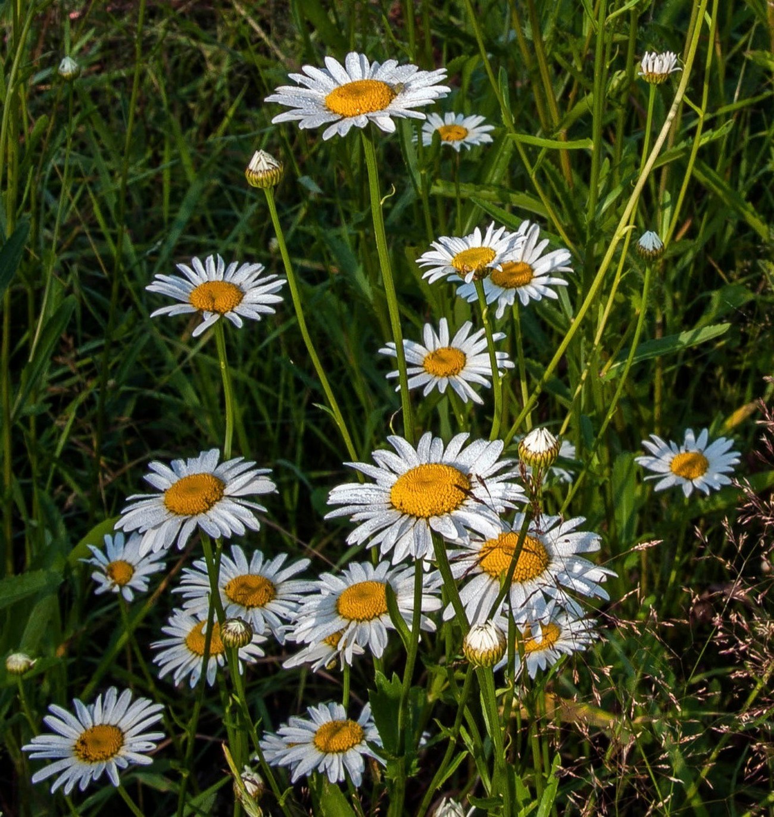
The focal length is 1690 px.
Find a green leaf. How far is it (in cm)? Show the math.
Location: (665, 346)
Edge pixels: (602, 377), (729, 323)
Span in the image = sqrt((729 - 602)**2 + (377 - 323)**2) = 138 px
Real span ~ 4.2 cm
Depth = focal length * real span / span in the image = 1690 * 4.2 / 138 = 51.4 cm
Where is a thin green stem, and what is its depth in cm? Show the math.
Location: (389, 283)
Edge pixels: (364, 128), (413, 442)
Span in the image = sqrt((413 - 364)**2 + (442 - 128)**2) = 318 px
Real span ~ 7.7 cm
Depth = focal length * real span / span in the image = 1690 * 7.7 / 318 = 40.9 cm
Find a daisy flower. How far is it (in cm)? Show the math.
Location: (428, 493)
Edge pixels: (327, 518), (516, 472)
Span in the image = sqrt((516 - 327)**2 + (518 - 472)**2) = 195 px
Real span ~ 4.7 cm
Depth = focal length * real span / span in the image = 1690 * 4.7 / 195 = 40.7 cm
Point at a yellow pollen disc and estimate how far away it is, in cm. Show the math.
Location: (429, 490)
Edge pixels: (389, 498), (470, 483)
Span in the image = sqrt((470 - 389)**2 + (498 - 483)**2) = 82 px
Real span ~ 2.0 cm
Depth = focal length * real span / span in the image = 1690 * 2.0 / 82 = 41.2 cm
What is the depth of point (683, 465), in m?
0.57
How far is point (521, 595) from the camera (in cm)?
44.2
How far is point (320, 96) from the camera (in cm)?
45.7
